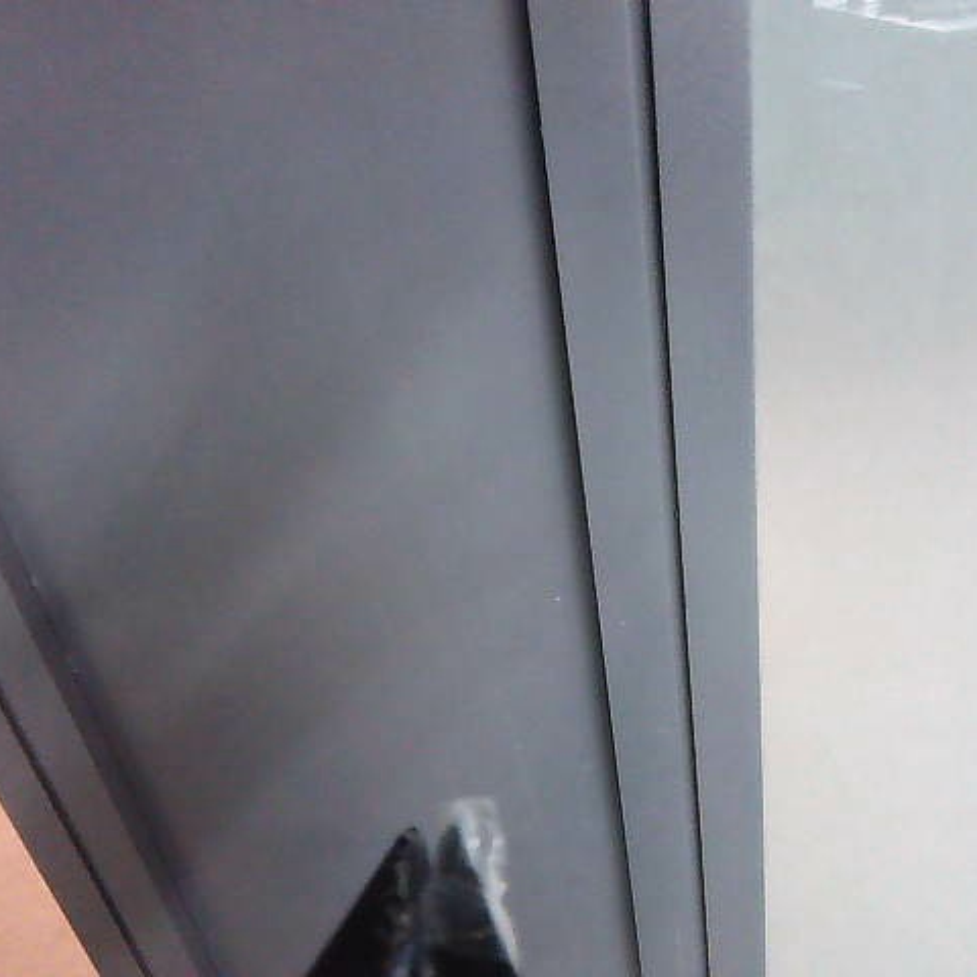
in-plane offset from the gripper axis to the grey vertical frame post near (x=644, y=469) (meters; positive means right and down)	(+0.044, +0.071)
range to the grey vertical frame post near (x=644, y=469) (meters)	0.300
